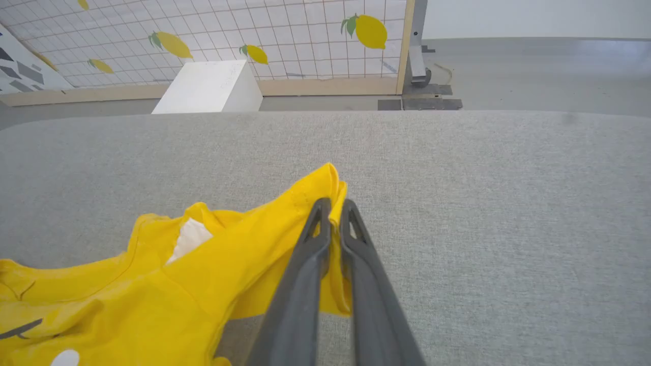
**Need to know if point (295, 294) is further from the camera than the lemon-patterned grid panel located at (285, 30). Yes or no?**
no

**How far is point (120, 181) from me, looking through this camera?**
266 mm

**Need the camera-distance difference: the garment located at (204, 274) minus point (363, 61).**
-594 mm

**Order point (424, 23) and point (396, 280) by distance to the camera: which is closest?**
point (396, 280)

